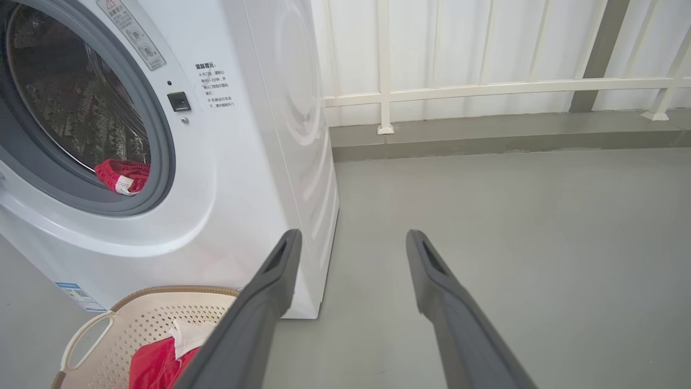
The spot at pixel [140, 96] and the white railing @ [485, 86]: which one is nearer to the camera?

The spot at pixel [140, 96]

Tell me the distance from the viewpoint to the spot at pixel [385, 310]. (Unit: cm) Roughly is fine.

60 cm

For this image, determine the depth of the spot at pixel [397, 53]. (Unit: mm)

1159 mm

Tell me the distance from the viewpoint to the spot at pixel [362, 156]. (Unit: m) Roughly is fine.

1.20 m

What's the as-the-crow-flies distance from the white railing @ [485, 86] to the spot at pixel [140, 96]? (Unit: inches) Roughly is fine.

50 in

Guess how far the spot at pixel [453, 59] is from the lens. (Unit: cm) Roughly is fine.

115 cm

